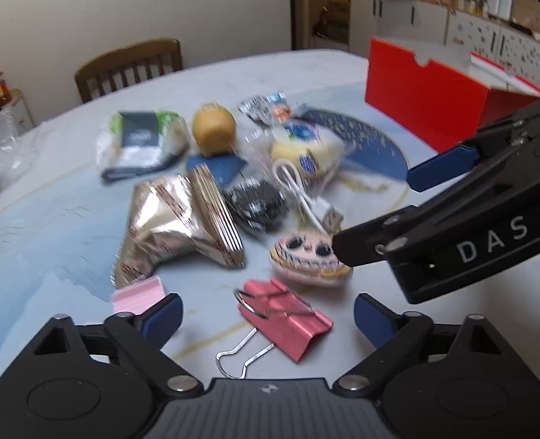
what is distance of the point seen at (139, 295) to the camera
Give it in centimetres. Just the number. 18.4
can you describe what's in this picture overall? a pale table is covered with a loose row of small items, including crinkly shiny packets, a pink binder clip and a round tan object. black gripper parts show along the bottom and right edges. a red box sits at the far right and a wooden chair is behind the table.
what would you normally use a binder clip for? holding sheets of paper together
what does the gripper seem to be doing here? it looks like it's reaching in to pick up one of the small items on the table.
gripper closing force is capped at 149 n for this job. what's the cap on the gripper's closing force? 149 n
